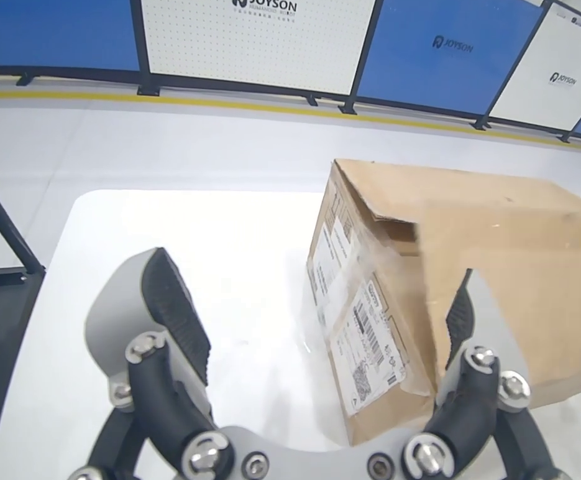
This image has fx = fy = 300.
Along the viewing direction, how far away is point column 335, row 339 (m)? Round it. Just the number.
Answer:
0.30
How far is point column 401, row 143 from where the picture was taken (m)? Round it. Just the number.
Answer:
2.30
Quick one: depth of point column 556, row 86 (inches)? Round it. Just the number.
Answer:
103
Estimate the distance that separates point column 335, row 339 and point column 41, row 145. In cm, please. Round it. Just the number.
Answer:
196
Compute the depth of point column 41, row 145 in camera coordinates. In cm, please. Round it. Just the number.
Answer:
161
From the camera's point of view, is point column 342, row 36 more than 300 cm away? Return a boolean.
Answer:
false
